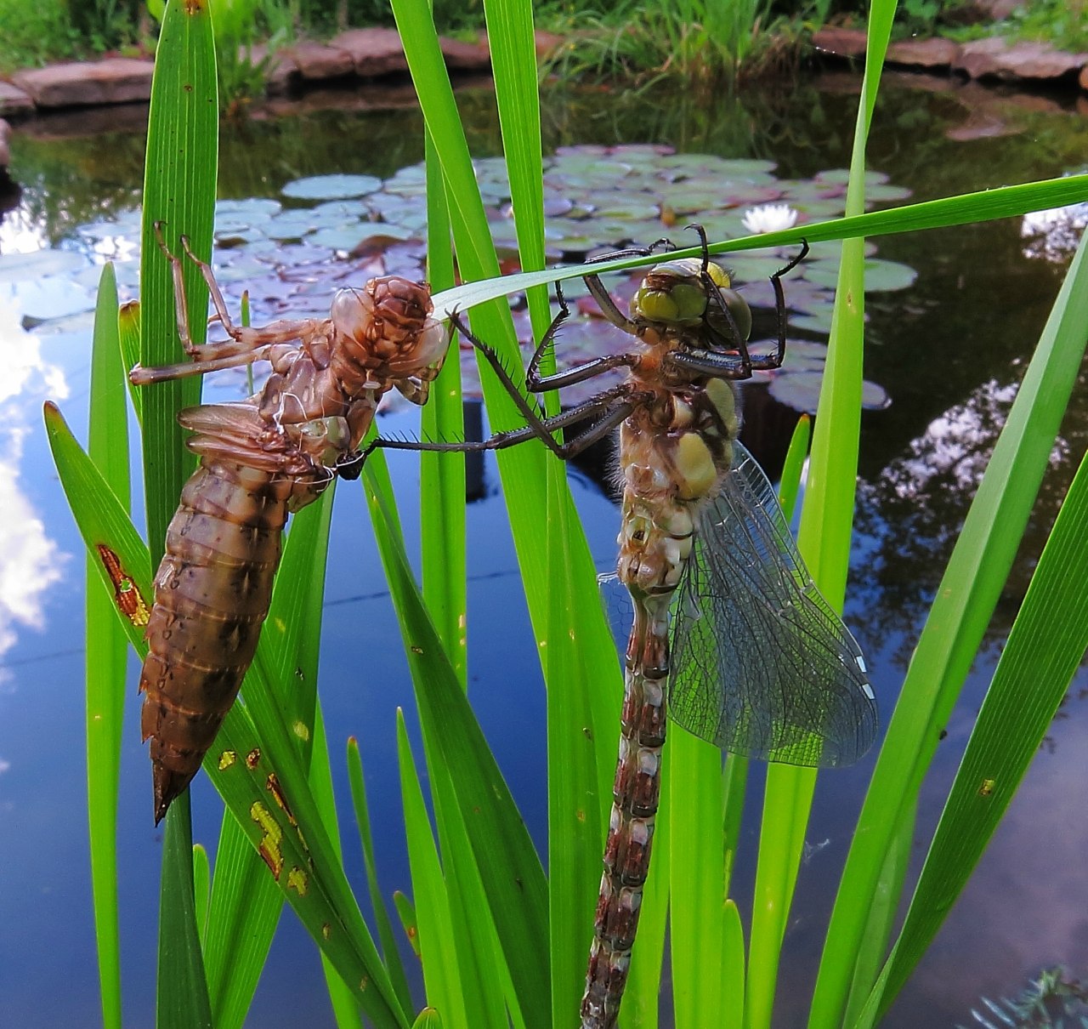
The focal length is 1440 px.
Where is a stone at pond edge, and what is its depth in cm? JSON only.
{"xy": [87, 82], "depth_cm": 344.8}
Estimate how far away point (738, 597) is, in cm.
72.4
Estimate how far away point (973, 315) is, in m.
1.883
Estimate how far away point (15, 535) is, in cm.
139.4
